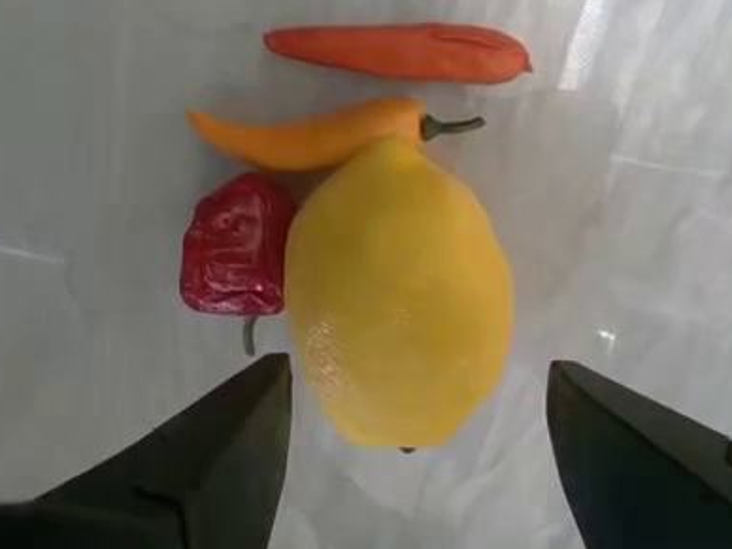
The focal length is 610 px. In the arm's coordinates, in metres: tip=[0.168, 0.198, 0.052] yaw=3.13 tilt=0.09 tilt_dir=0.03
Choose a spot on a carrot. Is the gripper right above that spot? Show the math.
Carrot: pixel (395, 49)
Going straight down, the gripper lands at: (425, 377)
Error right in the image ~ -0.009 m
Error up in the image ~ 0.055 m
Image right, in the arm's axes = (cos(yaw), sin(yaw)) = (cos(3.13), sin(3.13)) = (-1.000, 0.012)
Image up, in the arm's axes = (-sin(yaw), cos(yaw)) = (-0.012, -1.000)
Move = error right * image right + error up * image up = -0.009 * (-1.000, 0.012) + 0.055 * (-0.012, -1.000) = (0.008, -0.055) m
Goal = tip + move = (0.168, 0.198) + (0.008, -0.055) = (0.176, 0.143) m
Distance to move = sqrt(0.008**2 + (-0.055)**2) = 0.056 m
Lined up (within 0.02 m)? 0.056 >= 0.02, so no
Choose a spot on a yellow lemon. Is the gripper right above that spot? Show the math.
Yellow lemon: pixel (399, 300)
Going straight down, the gripper lands at: (425, 377)
Error right in the image ~ -0.005 m
Error up in the image ~ 0.014 m
Image right, in the arm's axes = (cos(yaw), sin(yaw)) = (cos(3.13), sin(3.13)) = (-1.000, 0.012)
Image up, in the arm's axes = (-sin(yaw), cos(yaw)) = (-0.012, -1.000)
Move = error right * image right + error up * image up = -0.005 * (-1.000, 0.012) + 0.014 * (-0.012, -1.000) = (0.005, -0.014) m
Goal = tip + move = (0.168, 0.198) + (0.005, -0.014) = (0.173, 0.184) m
Distance to move = sqrt(0.005**2 + (-0.014)**2) = 0.015 m
Lined up (within 0.02 m)? 0.015 < 0.02, so yes
